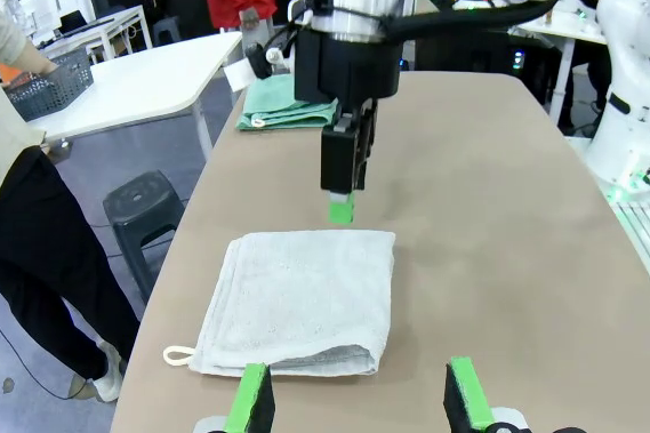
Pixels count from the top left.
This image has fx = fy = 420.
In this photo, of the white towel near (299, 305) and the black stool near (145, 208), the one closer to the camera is the white towel.
